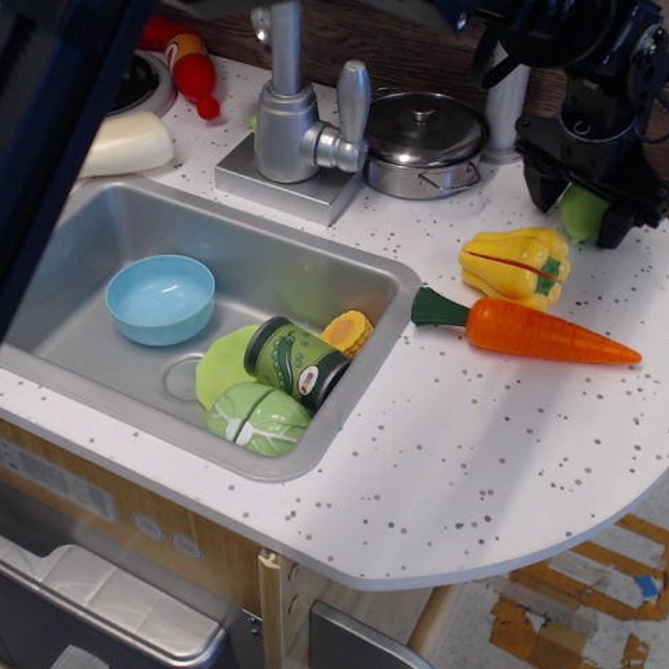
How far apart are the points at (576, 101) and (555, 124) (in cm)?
6.5
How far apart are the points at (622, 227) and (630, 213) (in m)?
0.01
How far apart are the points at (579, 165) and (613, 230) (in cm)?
5.0
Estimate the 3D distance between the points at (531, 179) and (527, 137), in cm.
3.0
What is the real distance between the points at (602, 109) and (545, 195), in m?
0.11
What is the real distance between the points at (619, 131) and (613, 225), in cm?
7.4
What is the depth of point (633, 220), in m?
0.50
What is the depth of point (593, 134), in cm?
45.3
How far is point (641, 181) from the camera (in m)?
0.49
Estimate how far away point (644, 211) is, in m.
0.50
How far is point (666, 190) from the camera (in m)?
0.48
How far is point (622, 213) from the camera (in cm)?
49.7
